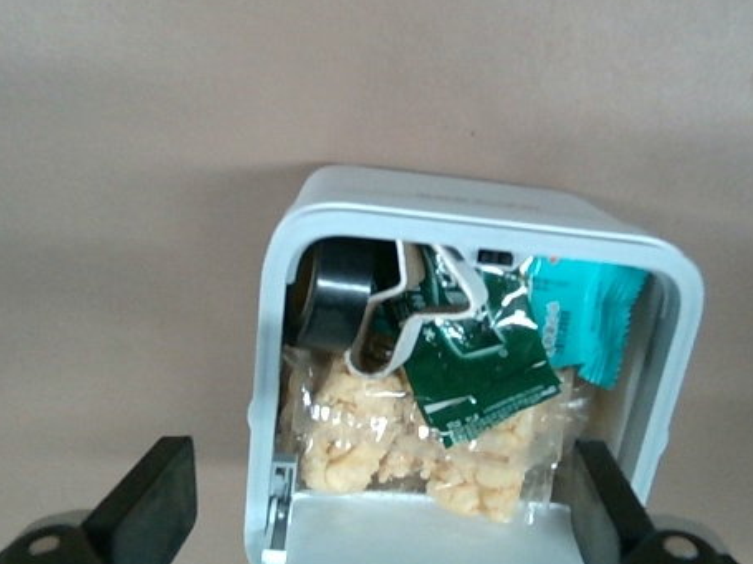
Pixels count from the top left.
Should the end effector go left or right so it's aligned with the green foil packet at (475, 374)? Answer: right
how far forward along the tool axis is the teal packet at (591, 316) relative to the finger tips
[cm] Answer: 7.5 cm
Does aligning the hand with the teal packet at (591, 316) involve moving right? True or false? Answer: true
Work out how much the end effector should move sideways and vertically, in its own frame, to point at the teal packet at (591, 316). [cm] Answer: 7.2 cm to the right, then 2.7 cm up
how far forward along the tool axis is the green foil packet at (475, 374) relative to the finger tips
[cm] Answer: 7.3 cm
